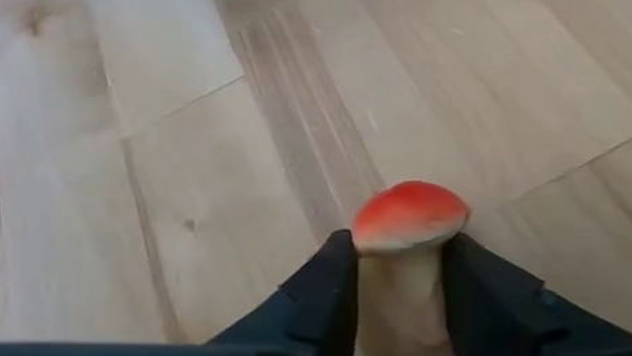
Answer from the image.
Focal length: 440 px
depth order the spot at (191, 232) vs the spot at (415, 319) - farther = The spot at (191, 232).
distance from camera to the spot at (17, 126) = 5.8 inches.
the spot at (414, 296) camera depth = 3.6 inches.
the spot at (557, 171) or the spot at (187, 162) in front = The spot at (557, 171).
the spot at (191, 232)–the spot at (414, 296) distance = 2.3 inches.
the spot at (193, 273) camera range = 4.4 inches.
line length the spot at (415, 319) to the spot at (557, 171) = 1.8 inches.
